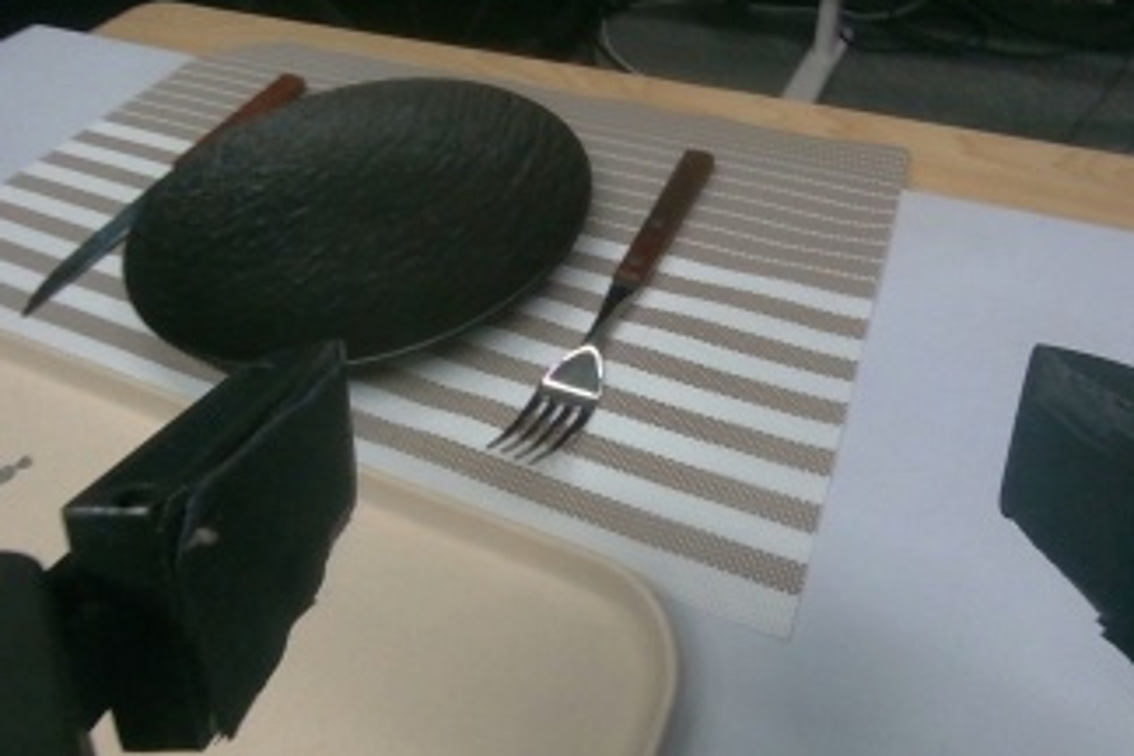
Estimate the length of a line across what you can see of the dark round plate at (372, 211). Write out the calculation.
Real span ≈ 20.4 cm
Edge pixels: (131, 300), (583, 149)
Span in pixels = √((583 − 131)² + (300 − 149)²) = 477 px
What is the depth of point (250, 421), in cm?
7.1
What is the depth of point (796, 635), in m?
0.226
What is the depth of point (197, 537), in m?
0.061
